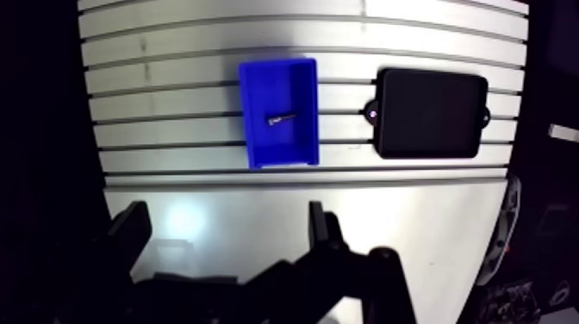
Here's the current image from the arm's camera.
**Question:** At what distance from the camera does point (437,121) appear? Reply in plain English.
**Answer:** The distance from the camera to point (437,121) is 0.520 meters.

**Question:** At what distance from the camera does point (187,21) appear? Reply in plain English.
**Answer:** The distance from the camera to point (187,21) is 0.458 meters.

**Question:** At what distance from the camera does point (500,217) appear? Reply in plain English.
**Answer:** The distance from the camera to point (500,217) is 0.603 meters.

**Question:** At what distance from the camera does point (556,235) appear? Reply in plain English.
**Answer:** The distance from the camera to point (556,235) is 1.850 meters.

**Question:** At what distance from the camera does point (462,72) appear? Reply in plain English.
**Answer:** The distance from the camera to point (462,72) is 0.488 meters.

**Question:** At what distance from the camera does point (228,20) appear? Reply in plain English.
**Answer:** The distance from the camera to point (228,20) is 0.461 meters.

